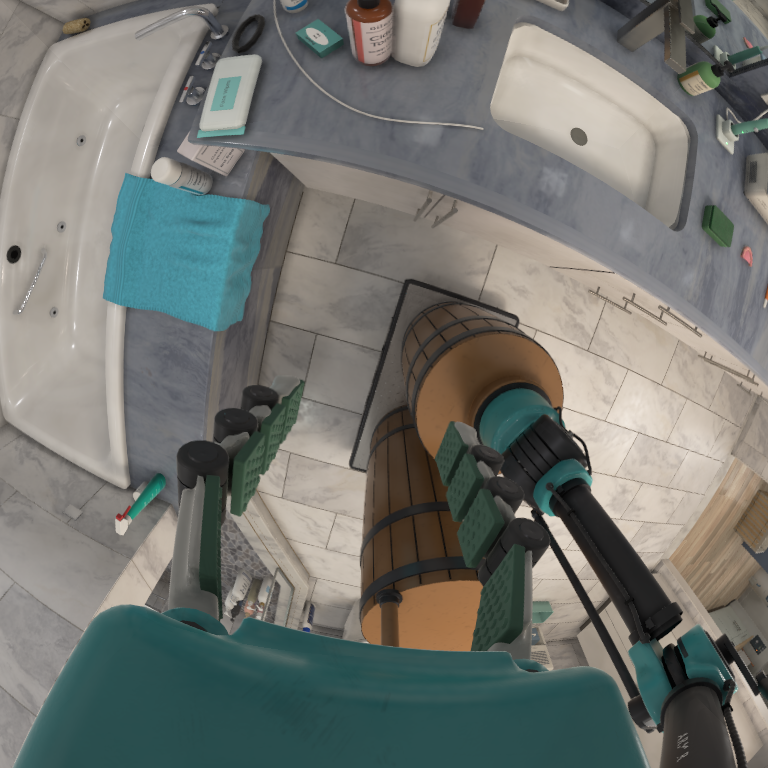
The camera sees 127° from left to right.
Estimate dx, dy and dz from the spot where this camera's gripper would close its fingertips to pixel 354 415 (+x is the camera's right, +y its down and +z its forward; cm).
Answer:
(-12.9, 12.0, 142.5)

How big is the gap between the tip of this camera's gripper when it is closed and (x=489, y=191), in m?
0.523

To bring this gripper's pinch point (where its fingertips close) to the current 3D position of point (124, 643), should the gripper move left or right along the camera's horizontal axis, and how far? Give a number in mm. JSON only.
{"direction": "left", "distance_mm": 24}

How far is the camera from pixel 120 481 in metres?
0.997

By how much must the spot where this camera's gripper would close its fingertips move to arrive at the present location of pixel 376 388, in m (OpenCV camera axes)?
(-0.024, -0.005, 1.208)

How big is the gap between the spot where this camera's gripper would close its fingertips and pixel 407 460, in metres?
0.854

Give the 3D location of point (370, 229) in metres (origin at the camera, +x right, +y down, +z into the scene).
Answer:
(-0.054, -0.619, 1.300)

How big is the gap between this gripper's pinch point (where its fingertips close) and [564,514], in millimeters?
443

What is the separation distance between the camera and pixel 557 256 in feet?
3.109

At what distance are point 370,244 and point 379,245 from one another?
0.120 feet

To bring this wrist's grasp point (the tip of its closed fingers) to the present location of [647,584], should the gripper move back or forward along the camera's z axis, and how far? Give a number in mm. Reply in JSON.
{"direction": "forward", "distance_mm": 136}

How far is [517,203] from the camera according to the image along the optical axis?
0.504 m

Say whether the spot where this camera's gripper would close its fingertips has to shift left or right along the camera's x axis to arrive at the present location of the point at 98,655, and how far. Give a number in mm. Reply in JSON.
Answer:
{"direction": "left", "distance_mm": 27}

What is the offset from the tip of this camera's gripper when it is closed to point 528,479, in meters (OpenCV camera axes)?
(0.243, 0.134, 0.376)

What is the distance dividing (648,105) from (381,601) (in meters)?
1.234

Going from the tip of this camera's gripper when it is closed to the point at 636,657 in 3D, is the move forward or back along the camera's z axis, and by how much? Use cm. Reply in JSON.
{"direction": "forward", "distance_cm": 8.3}

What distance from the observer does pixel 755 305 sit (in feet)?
1.764

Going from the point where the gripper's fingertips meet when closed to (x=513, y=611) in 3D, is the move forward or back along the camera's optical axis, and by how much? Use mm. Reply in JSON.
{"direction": "back", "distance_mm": 85}

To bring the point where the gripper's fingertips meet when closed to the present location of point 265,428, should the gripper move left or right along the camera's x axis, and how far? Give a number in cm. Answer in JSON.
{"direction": "left", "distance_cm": 3.4}

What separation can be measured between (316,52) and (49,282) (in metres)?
1.522
